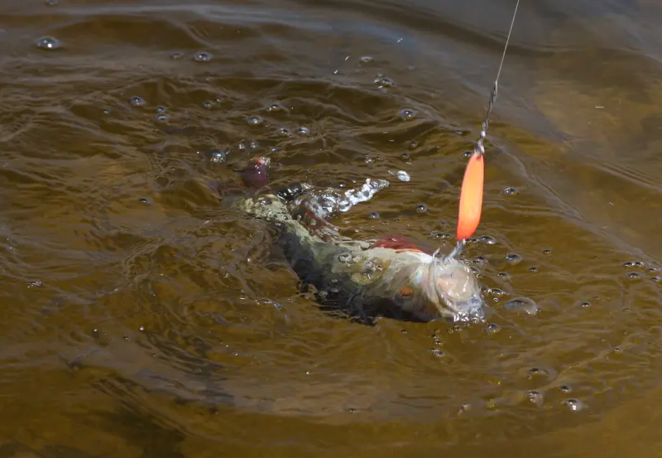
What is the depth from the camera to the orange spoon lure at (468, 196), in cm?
330.3
